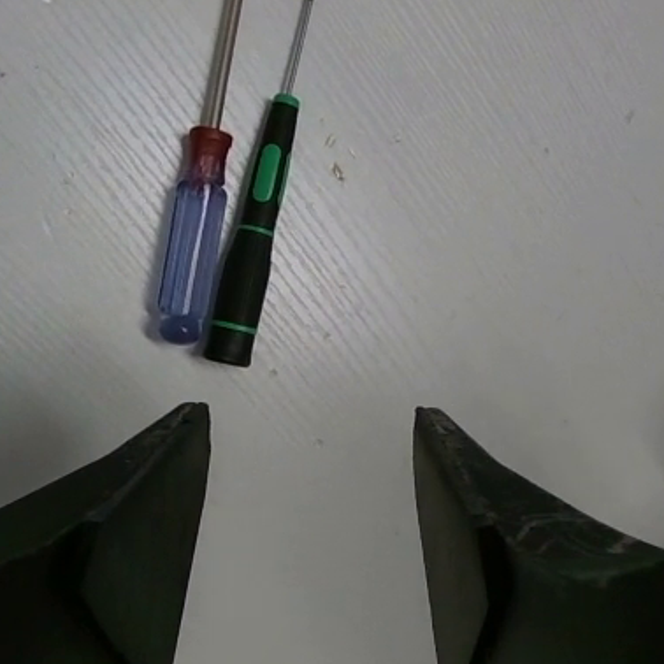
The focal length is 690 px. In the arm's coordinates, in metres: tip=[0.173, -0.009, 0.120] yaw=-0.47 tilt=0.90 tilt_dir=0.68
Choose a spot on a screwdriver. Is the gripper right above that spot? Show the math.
Screwdriver: at (243, 290)
Going straight down, the gripper lands at: (182, 365)
Gap right in the image ≈ 0.018 m
Gap up in the image ≈ 0.027 m
Image right, in the arm's axes = (cos(yaw), sin(yaw)) = (cos(-0.47), sin(-0.47)) = (0.892, -0.453)
Image up, in the arm's axes = (-sin(yaw), cos(yaw)) = (0.453, 0.892)
Move = gap right * image right + gap up * image up = 0.018 * (0.892, -0.453) + 0.027 * (0.453, 0.892) = (0.028, 0.016) m
Goal = tip + move = (0.173, -0.009) + (0.028, 0.016) = (0.201, 0.007) m
Length of the move = sqrt(0.028^2 + 0.016^2) = 0.032 m
Lined up (within 0.02 m)? 0.032 >= 0.02, so no
